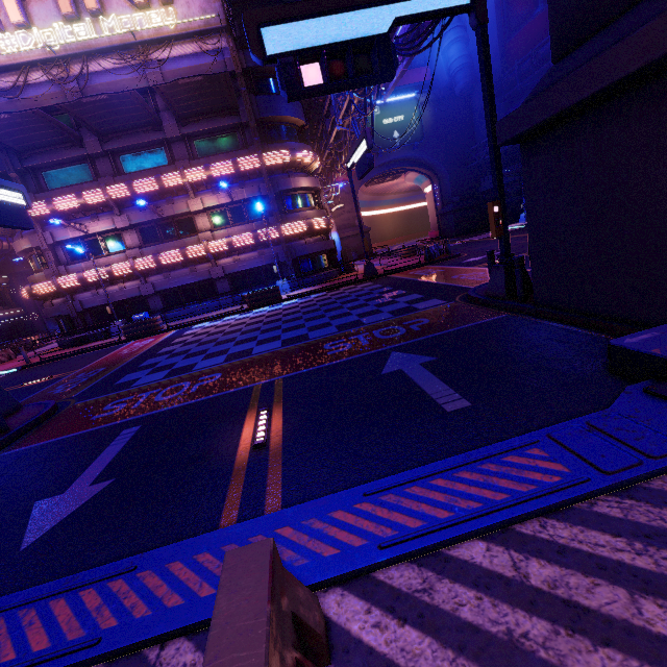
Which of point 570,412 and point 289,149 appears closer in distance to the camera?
point 570,412

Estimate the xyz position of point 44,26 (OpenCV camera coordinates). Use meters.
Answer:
(-16.50, -17.51, 19.03)

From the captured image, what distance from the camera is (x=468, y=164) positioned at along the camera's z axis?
4578cm

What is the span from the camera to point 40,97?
2056 cm

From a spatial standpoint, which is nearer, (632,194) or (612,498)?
(612,498)

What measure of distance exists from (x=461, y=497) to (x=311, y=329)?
349 inches

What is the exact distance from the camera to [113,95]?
17.6m

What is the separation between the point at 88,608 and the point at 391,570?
102 inches

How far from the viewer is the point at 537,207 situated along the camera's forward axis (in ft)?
22.0

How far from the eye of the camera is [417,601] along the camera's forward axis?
2.33 m

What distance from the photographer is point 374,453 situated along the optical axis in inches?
159

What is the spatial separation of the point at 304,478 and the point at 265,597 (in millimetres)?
2170

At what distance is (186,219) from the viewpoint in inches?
937

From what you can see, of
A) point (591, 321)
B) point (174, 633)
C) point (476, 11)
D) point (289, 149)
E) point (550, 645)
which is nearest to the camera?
point (550, 645)

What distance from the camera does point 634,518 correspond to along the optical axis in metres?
2.53

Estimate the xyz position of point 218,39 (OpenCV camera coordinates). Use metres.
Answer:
(-7.15, -18.29, 20.72)

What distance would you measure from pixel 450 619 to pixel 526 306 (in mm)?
6959

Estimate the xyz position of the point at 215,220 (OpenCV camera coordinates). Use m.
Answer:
(-8.54, -8.16, 24.08)

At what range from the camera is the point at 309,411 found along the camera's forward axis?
5.56 metres

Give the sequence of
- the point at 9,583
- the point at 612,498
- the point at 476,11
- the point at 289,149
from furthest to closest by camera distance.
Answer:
the point at 289,149
the point at 476,11
the point at 9,583
the point at 612,498

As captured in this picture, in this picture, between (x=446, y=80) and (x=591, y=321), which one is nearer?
(x=591, y=321)

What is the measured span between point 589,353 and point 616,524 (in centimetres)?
341

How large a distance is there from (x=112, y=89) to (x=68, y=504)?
26.3 m
